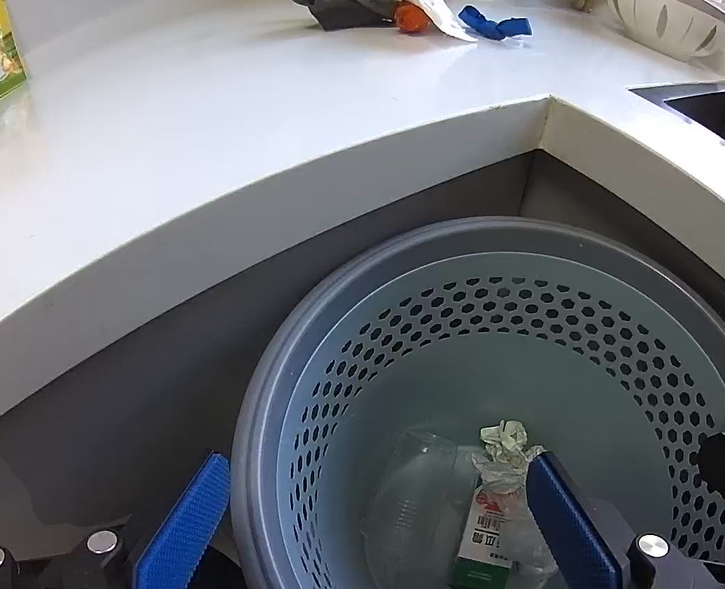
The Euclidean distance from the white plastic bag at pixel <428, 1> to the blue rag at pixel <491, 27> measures 5.9 cm.
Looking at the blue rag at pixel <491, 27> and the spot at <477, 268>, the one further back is the blue rag at pixel <491, 27>.
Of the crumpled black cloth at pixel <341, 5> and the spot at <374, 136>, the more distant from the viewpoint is the crumpled black cloth at pixel <341, 5>.
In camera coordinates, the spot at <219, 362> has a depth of 19.7 cm.
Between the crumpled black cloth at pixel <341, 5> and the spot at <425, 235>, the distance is 22.5 cm.
